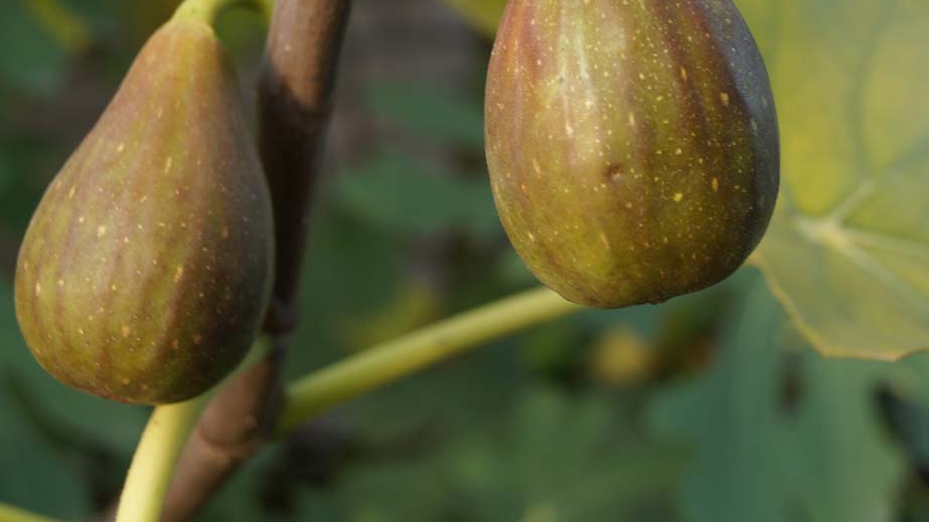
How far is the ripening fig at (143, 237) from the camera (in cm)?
42.4
